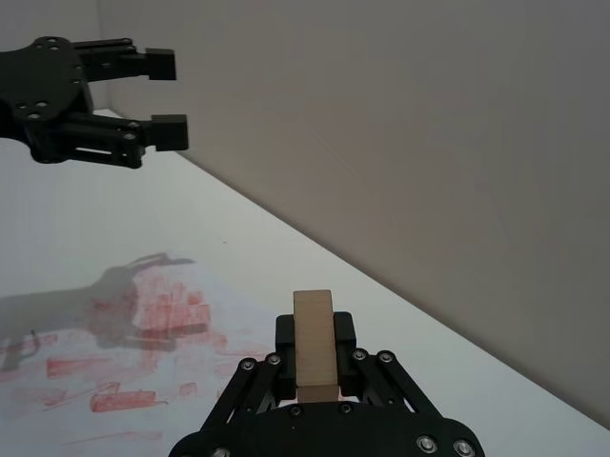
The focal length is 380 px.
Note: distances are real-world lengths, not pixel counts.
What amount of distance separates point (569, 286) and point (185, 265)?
324 mm

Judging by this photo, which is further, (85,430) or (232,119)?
(232,119)

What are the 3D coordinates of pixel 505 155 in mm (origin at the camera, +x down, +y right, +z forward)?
(-57, 154, 289)

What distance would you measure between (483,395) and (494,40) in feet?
0.900

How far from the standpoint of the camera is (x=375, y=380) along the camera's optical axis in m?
0.133

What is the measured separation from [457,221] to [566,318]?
0.115 m

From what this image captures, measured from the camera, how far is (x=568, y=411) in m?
0.306

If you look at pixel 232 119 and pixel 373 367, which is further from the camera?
pixel 232 119

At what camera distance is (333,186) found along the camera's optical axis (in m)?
0.401

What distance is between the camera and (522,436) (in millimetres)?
281

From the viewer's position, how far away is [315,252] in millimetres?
396

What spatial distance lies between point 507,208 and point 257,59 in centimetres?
29.2

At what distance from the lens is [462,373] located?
0.314 m

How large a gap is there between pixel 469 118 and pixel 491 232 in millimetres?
97

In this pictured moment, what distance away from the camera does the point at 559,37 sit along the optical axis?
0.800ft

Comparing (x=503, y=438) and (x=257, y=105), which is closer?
(x=503, y=438)

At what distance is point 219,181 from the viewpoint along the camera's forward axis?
18.46 inches

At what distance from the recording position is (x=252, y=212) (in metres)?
0.427

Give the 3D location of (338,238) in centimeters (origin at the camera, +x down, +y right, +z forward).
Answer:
(1.1, 3.6, 42.2)

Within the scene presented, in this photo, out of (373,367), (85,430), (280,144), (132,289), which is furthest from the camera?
(280,144)

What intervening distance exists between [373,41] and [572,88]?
6.18 inches

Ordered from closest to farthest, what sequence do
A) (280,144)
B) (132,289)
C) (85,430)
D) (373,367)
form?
1. (373,367)
2. (85,430)
3. (132,289)
4. (280,144)

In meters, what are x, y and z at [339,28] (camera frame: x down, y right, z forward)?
(-0.182, 0.029, 0.337)
